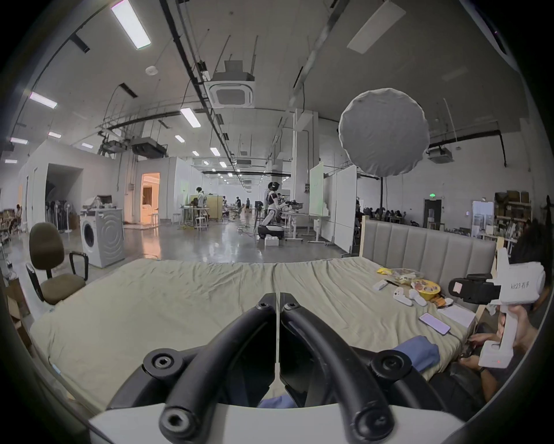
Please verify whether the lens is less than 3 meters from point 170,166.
no
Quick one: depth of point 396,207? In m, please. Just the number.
7.96
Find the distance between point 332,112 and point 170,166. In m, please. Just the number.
7.17
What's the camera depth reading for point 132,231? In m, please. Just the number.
4.24
